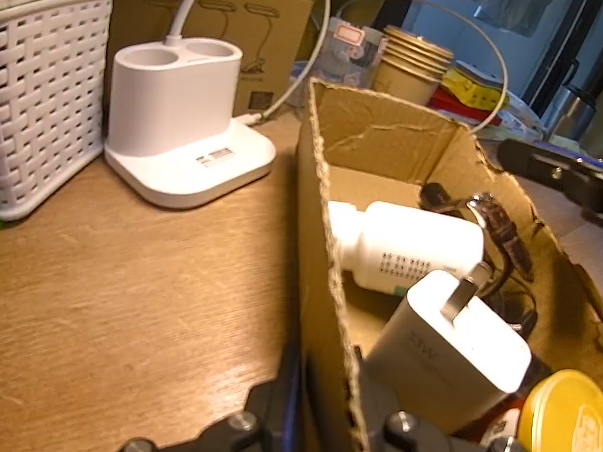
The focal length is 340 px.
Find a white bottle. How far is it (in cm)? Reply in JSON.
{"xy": [408, 247], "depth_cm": 14.1}
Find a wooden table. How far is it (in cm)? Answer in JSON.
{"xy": [97, 303], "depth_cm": 13.0}
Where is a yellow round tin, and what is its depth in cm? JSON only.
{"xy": [572, 438], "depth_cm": 7.1}
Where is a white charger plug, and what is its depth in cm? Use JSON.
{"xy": [452, 353], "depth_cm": 9.5}
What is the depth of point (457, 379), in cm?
9.7
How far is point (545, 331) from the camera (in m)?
0.144
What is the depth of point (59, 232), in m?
0.144
